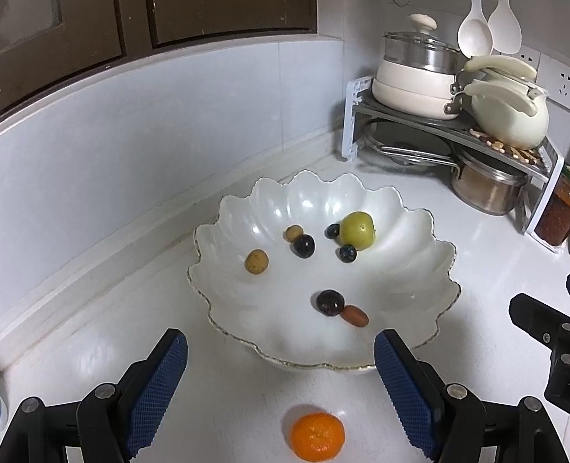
Estimate how far the white scalloped bowl @ column 402, row 237 lies from the mandarin @ column 316, row 437 in the physical scene. A rough figure will do.
They're about 10 inches apart.

Range to the green fruit @ column 358, row 230? A rough figure will do.
It's about 14 inches away.

Would you say the spot at column 458, row 182 is behind the white scalloped bowl @ column 402, row 237, depth-wise, from the camera's view?
yep

Can you tell how far the spot at column 302, row 101 is from the camera? A rough figure will do.
Close to 19 inches.

From where this photo was taken, how far away is the red date @ column 354, row 315? A rough figure will do.
Roughly 11 inches.

Please report how much more distance separates the camera from the spot at column 107, row 224 than from the mandarin @ column 316, row 437. A rough figure will do.
Just about 6 inches.

What's farther from the viewpoint: the spot at column 121, row 72 or the spot at column 358, row 421?
The spot at column 121, row 72 lies farther out.

From the camera, how far is the spot at column 288, row 329? A rough figure will do.
Depth: 11 inches.

